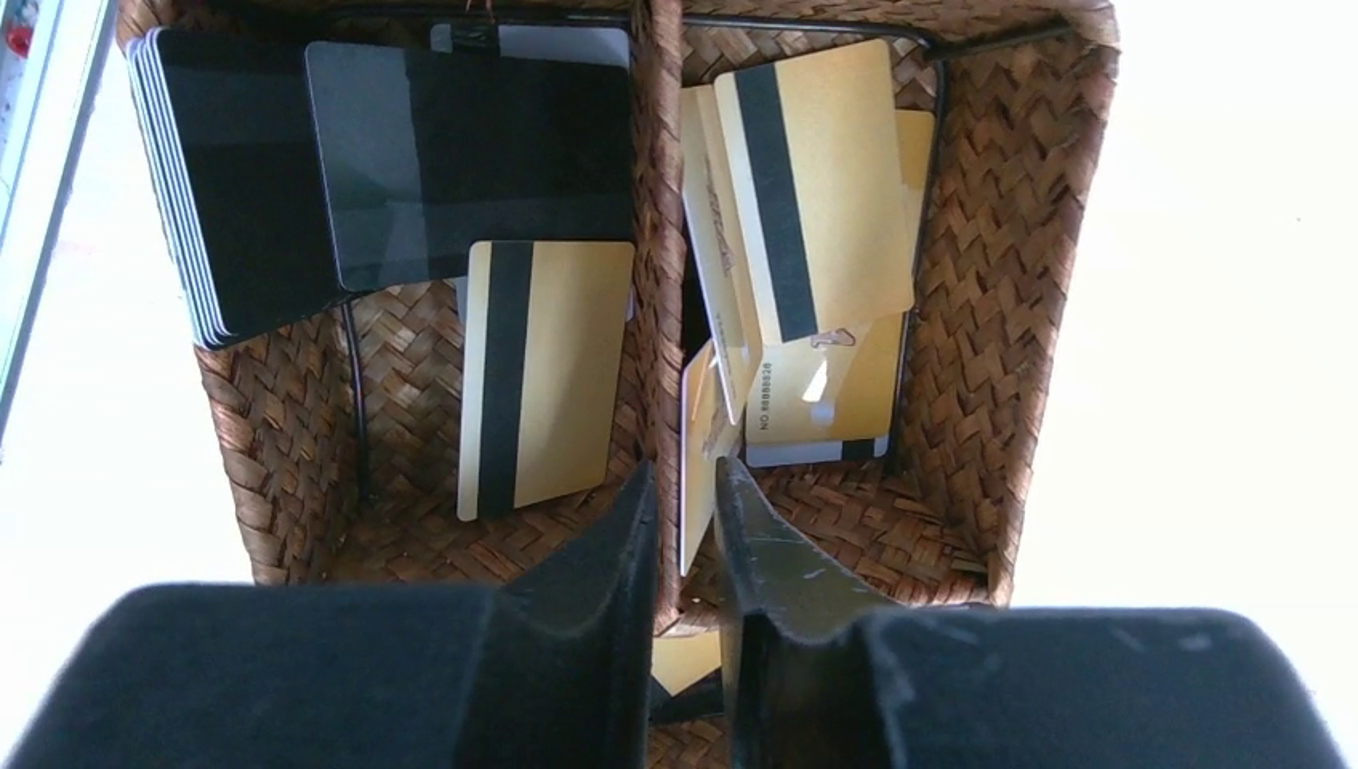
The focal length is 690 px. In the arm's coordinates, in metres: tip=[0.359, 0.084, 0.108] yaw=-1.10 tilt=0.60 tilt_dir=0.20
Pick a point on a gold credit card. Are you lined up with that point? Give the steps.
Gold credit card: pixel (710, 193)
Spot straight below the gripper: (678, 448)
Gap right in the image ≈ 0.020 m
Gap up in the image ≈ 0.056 m
Image right, in the arm's axes = (cos(yaw), sin(yaw)) = (cos(-1.10), sin(-1.10)) = (0.454, -0.891)
Image up, in the arm's axes = (-sin(yaw), cos(yaw)) = (0.891, 0.454)
Move = gap right * image right + gap up * image up = 0.020 * (0.454, -0.891) + 0.056 * (0.891, 0.454) = (0.059, 0.008) m
New position = tip + move = (0.359, 0.084) + (0.059, 0.008) = (0.418, 0.092) m
Length of the move = sqrt(0.059^2 + 0.008^2) = 0.060 m
Lined up (within 0.02 m)? 0.060 >= 0.02, so no
